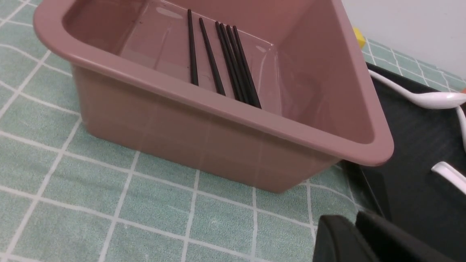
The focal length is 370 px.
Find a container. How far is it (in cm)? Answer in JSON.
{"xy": [210, 107], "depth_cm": 19.7}
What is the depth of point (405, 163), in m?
0.385
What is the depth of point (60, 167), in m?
0.243
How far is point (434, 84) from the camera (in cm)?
57.0
